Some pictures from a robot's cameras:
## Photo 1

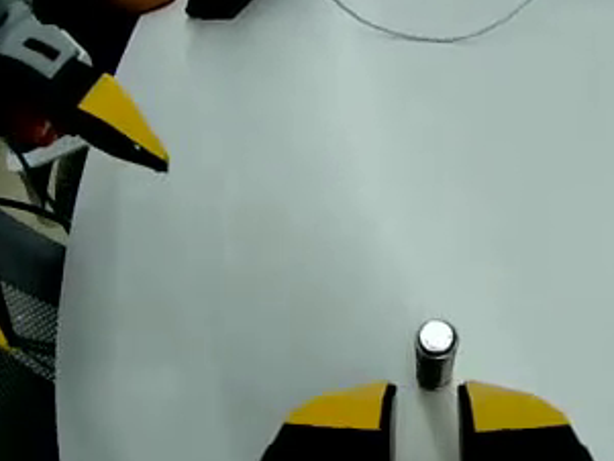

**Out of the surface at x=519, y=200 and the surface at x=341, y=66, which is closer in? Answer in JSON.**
{"answer": "surface at x=519, y=200"}

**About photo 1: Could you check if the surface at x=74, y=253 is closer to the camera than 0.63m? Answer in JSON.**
{"answer": true}

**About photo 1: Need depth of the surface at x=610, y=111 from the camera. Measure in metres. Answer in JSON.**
{"answer_m": 0.241}

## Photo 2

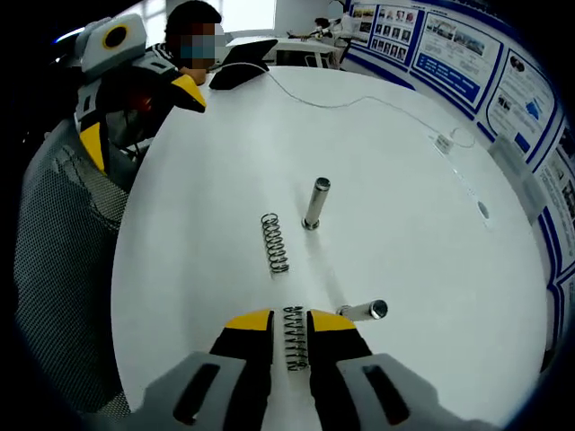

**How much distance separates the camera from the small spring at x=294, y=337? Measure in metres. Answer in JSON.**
{"answer_m": 0.128}

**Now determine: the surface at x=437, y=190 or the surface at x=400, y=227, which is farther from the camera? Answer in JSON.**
{"answer": "surface at x=437, y=190"}

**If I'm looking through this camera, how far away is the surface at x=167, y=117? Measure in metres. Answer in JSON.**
{"answer_m": 0.291}

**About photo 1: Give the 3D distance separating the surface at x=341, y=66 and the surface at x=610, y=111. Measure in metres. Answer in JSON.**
{"answer_m": 0.213}

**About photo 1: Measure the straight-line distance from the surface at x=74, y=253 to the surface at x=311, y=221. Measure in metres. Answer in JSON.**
{"answer_m": 0.179}

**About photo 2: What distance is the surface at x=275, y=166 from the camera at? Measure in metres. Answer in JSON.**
{"answer_m": 0.220}

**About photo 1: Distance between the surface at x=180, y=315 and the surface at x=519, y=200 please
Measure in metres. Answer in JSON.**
{"answer_m": 0.204}

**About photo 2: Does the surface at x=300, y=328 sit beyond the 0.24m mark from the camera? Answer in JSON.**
{"answer": false}

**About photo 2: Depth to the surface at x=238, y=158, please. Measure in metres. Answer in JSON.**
{"answer_m": 0.223}

